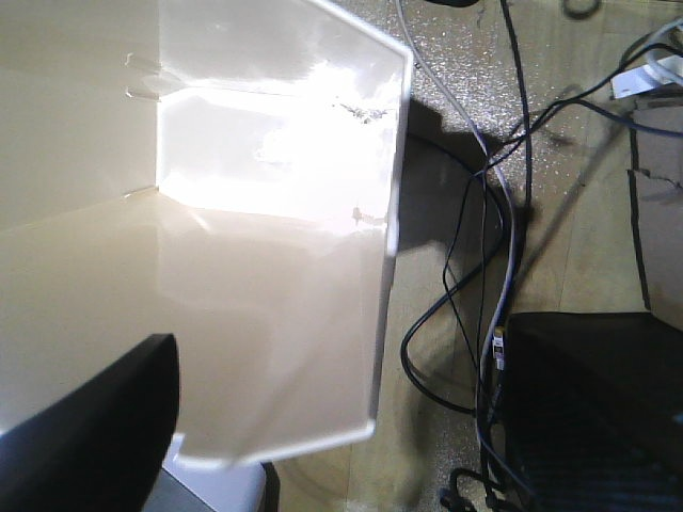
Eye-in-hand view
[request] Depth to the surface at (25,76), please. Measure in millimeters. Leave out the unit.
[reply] 402
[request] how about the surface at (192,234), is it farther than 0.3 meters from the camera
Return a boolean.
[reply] true
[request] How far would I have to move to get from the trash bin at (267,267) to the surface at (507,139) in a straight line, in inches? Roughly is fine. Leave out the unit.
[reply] 15
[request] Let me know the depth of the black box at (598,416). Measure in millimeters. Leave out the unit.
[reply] 84
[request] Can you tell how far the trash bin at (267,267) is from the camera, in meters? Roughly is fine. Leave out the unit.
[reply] 0.48
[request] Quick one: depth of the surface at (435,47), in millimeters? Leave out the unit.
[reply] 660
